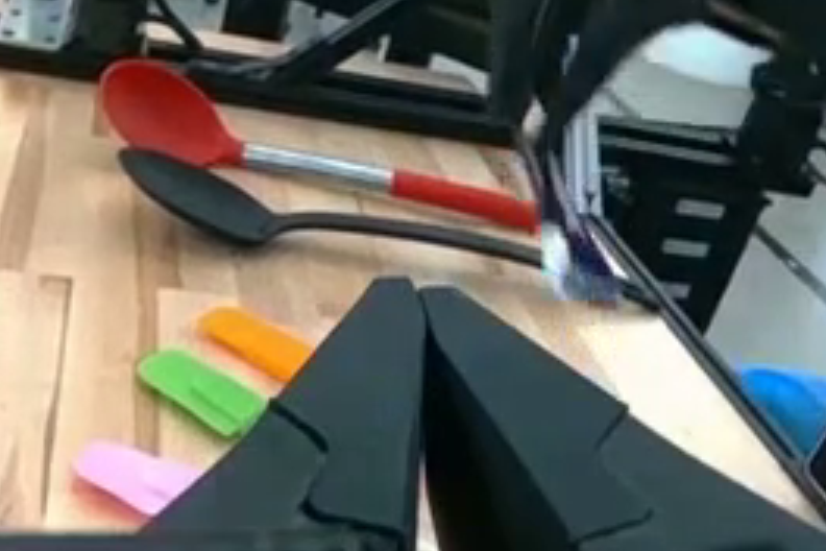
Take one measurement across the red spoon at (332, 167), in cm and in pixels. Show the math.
Real size ≈ 24.4 cm
Edge pixels: (100, 90), (521, 230)
Apparent size = √((521 − 100)² + (230 − 90)²) = 444 px
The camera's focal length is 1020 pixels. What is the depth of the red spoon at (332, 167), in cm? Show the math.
Distance from the camera = focal length × real size ÷ apparent size = 1020 × 24.4 ÷ 444 = 56.1 cm
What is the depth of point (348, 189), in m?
0.560
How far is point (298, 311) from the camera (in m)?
0.449
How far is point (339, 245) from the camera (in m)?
0.503
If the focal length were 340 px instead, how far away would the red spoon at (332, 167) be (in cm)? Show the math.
Distance from the camera = focal length × real size ÷ apparent size = 340 × 24.4 ÷ 444 = 18.7 cm
